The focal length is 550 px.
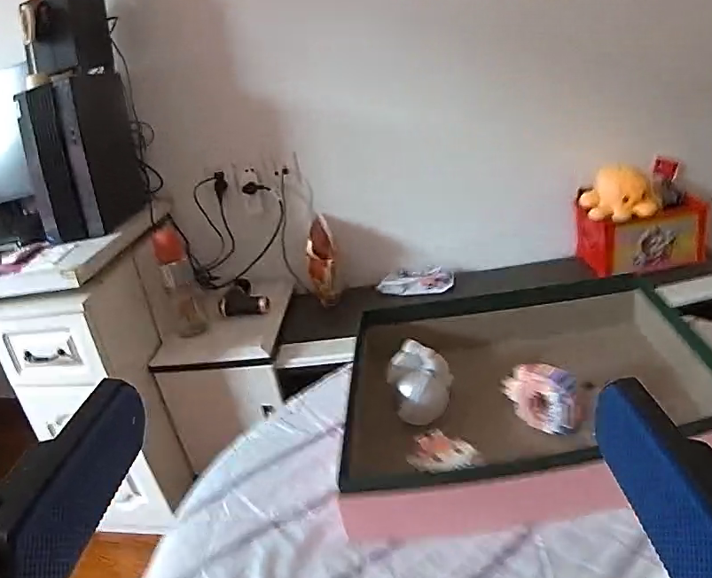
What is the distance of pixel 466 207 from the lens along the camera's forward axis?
1429mm

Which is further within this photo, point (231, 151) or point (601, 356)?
point (231, 151)

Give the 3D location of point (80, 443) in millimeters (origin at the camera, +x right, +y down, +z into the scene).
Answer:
(-48, 28, 85)

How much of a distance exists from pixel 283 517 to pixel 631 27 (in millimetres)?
1458

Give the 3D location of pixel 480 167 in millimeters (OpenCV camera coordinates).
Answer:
(327, -317, 1386)

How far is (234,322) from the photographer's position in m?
1.320

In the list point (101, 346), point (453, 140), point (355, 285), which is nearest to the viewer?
point (101, 346)

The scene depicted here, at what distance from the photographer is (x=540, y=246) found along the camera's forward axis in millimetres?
1463

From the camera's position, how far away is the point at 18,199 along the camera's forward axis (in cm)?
130.9

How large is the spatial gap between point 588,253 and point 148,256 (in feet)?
3.677

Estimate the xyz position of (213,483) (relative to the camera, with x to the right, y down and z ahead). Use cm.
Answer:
(-11.2, 15.5, 40.3)

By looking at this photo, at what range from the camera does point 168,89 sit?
4.366ft

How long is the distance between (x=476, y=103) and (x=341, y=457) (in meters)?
1.193

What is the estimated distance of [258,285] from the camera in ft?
4.894

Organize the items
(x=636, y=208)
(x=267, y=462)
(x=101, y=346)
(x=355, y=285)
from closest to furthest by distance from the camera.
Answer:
(x=267, y=462) < (x=101, y=346) < (x=636, y=208) < (x=355, y=285)

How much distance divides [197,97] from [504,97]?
2.661 feet

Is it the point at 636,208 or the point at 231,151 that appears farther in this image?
the point at 231,151

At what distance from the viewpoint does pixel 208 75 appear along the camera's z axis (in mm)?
1317

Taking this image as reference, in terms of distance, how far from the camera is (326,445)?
431 mm

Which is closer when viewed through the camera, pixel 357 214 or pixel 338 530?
pixel 338 530

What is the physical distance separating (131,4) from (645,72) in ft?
4.689

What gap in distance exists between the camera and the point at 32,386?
105.4cm

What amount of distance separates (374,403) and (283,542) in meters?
0.150
